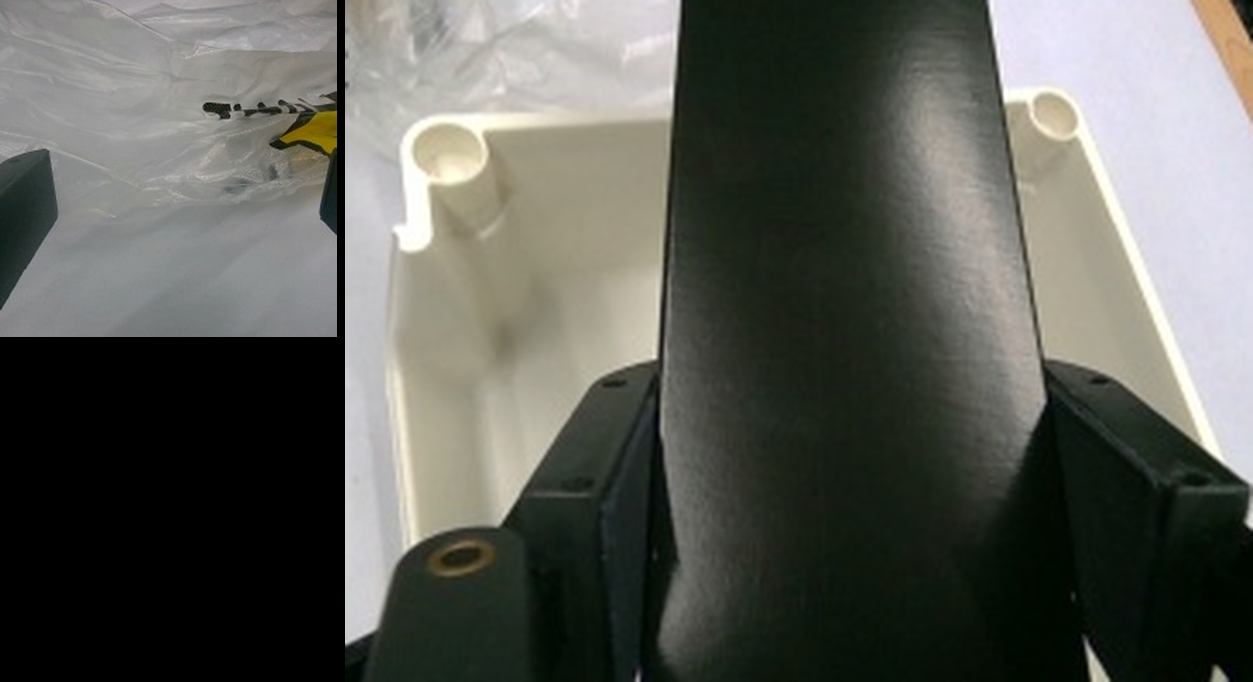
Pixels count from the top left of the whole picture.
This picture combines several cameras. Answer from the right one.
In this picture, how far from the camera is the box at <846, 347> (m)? Approximately 0.092 meters.
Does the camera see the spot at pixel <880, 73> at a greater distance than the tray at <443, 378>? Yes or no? No
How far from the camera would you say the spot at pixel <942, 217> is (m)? Around 0.099 meters.
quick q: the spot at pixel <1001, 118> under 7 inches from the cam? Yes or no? Yes
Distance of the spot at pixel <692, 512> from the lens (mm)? Around 84 millimeters.
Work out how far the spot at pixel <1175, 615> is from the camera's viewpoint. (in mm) 70 millimeters, roughly.
